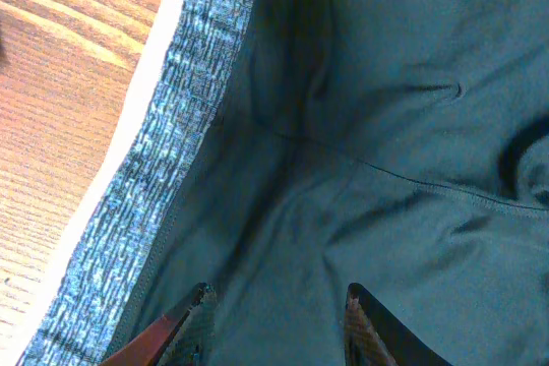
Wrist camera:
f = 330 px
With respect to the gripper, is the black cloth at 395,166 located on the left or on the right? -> right
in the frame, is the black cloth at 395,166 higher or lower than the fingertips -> higher
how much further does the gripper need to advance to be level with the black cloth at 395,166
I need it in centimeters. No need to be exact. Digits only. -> 12
